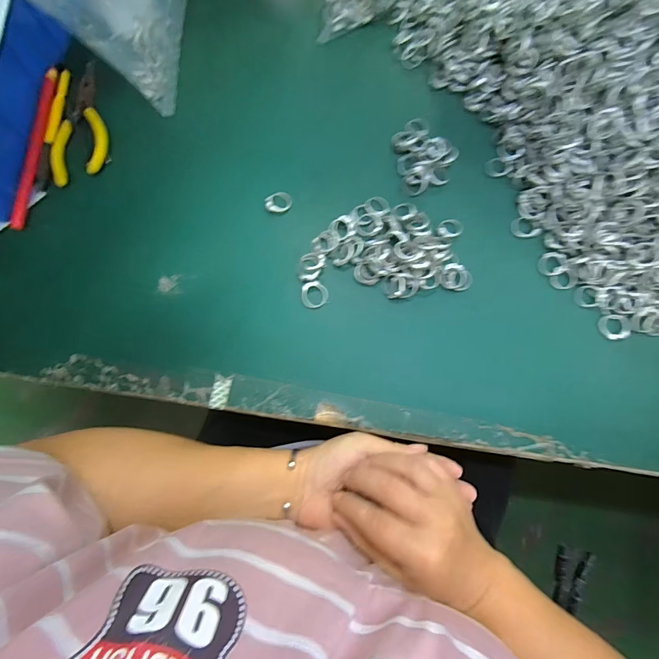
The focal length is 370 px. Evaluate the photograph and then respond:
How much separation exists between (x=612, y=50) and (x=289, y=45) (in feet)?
0.977

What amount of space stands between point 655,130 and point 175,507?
0.474 m

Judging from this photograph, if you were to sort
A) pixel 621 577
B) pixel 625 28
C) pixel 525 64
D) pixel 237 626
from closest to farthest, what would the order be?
pixel 237 626, pixel 625 28, pixel 525 64, pixel 621 577

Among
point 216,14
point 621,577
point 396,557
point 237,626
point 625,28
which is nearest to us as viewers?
point 237,626

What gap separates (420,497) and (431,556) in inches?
1.37

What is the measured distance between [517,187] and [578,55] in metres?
0.111

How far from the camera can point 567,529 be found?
36.28 inches

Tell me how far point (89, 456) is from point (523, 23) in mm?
494

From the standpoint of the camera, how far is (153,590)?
0.166 meters

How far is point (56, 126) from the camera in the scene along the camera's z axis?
34.9 cm

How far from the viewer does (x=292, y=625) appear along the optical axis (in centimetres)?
17.6

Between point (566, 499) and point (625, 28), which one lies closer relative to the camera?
point (625, 28)

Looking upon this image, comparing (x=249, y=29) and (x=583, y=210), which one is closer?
(x=583, y=210)

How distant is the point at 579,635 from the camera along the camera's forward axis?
0.842 ft

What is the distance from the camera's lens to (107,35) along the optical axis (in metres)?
0.343

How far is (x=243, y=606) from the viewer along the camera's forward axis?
17.0 cm

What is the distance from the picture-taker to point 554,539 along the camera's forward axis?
91.9 centimetres

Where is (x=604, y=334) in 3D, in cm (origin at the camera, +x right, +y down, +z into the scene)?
(24.0, 0.5, 32.1)

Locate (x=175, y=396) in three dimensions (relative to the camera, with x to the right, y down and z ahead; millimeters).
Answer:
(-128, 55, 305)

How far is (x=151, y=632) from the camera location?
14.6 centimetres

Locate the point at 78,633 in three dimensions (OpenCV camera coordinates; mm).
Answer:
(-92, 112, 135)

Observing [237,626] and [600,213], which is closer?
[237,626]

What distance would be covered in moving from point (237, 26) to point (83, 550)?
480mm
